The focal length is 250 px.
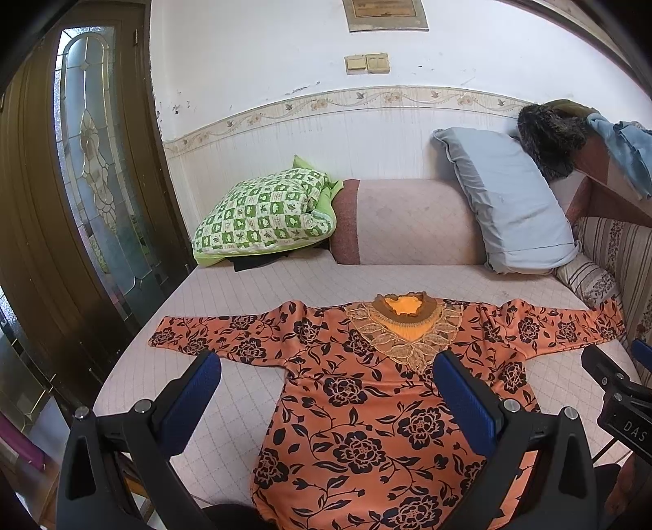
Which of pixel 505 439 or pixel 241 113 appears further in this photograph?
pixel 241 113

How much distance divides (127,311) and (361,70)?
1.44 meters

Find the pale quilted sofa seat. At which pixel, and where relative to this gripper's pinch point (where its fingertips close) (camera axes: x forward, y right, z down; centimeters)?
[253,277], offset (60.9, -21.7, -4.3)

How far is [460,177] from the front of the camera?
2.312ft

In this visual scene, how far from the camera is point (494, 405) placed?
6.4 cm

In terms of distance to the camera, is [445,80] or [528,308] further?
[445,80]

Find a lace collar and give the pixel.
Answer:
[413,347]

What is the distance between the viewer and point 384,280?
0.68 metres

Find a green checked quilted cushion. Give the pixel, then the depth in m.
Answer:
[265,212], 0.681 m

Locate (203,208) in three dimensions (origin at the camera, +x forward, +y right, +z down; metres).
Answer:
(1.203, -0.654, -0.386)

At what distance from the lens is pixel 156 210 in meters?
1.01

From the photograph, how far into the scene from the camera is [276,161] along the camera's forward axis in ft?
3.32

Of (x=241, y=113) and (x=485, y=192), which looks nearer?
(x=485, y=192)

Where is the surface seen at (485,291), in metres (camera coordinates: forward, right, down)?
(0.563, 0.422, 0.028)

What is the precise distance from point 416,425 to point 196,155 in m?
1.40

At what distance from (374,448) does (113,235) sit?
1.18 meters

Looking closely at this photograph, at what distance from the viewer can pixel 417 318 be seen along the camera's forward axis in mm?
502

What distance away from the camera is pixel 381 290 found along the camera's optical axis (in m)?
0.63

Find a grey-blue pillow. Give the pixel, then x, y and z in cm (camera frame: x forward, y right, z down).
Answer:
(509, 200), at (55.1, 52.7, -23.0)

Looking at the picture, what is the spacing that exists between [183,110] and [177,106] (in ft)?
0.17

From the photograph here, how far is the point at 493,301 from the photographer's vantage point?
52.5 cm
